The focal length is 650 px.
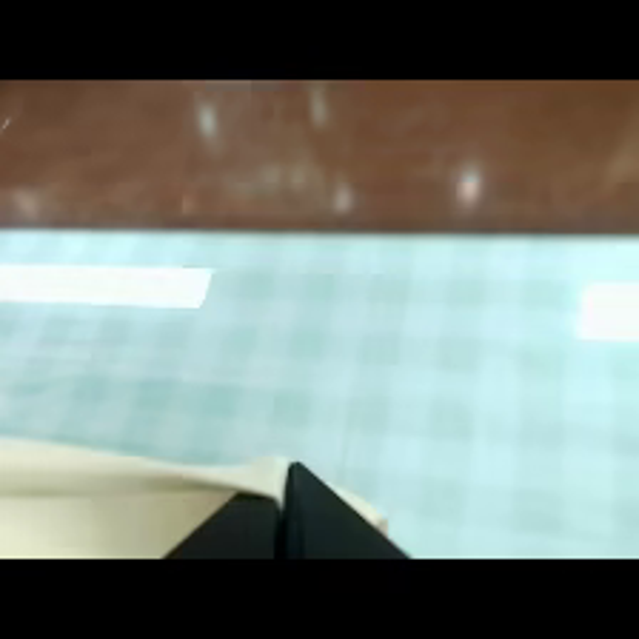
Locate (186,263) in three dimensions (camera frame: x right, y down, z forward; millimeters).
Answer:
(-104, -104, 748)

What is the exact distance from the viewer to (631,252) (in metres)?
0.634

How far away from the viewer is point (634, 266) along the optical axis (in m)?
0.625

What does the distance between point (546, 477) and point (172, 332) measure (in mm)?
399

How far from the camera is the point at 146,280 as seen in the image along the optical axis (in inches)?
29.62

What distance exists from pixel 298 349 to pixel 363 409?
97mm

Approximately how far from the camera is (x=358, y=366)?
645mm

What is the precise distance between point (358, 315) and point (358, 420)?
0.119 metres

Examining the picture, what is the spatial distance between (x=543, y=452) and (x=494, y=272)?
0.190 metres

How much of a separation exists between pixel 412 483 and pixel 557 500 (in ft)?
0.388

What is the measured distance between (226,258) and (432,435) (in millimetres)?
306

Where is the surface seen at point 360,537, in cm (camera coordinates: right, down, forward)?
(1.8, 3.9, 14.0)

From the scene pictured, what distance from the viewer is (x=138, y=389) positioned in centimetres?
68.9

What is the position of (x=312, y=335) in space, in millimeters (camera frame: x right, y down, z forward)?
(36, -21, 675)

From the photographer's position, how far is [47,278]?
2.596 ft

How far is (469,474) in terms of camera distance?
0.569 m

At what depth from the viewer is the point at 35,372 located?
72.0 centimetres

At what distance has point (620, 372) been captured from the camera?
57.5 cm
